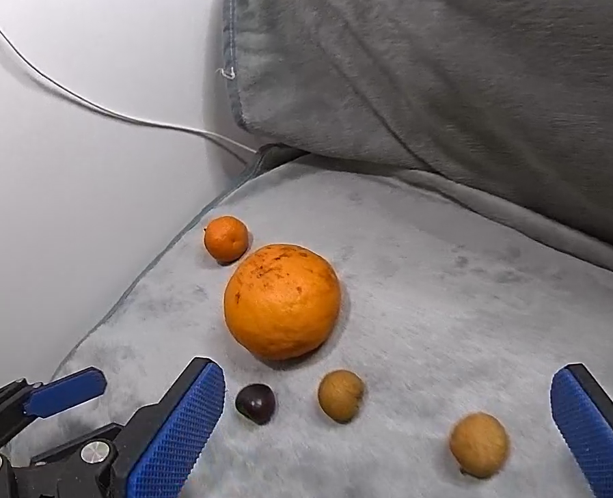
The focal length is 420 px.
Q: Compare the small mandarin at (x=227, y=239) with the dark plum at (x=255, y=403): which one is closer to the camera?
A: Going with the dark plum.
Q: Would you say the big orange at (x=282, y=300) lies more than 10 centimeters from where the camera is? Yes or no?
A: yes
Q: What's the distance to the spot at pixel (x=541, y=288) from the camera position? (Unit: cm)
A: I'd estimate 21.0 centimeters.
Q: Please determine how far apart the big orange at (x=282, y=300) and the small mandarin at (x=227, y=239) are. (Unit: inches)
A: It's about 4.8 inches.
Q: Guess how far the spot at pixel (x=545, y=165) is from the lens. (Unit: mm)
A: That's 200 millimeters.
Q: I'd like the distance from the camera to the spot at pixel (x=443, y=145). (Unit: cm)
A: Somewhere near 27.1 centimeters.
